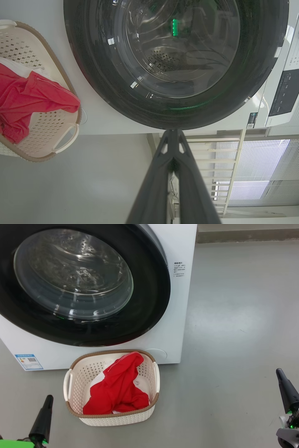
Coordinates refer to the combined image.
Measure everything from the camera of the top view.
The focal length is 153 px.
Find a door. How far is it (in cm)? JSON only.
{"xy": [98, 78], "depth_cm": 37.7}
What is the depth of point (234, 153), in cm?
166.9
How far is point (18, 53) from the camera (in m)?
0.36
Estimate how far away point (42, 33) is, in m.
0.37
